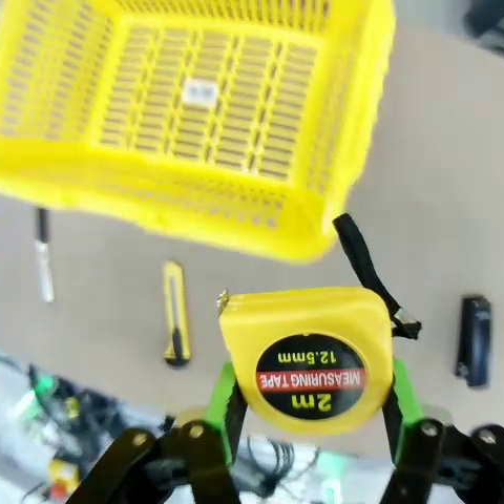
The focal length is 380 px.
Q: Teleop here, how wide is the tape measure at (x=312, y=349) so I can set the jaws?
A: 0.050 m
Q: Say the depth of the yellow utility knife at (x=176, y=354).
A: 0.469 m
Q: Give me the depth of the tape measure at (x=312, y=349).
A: 0.115 m
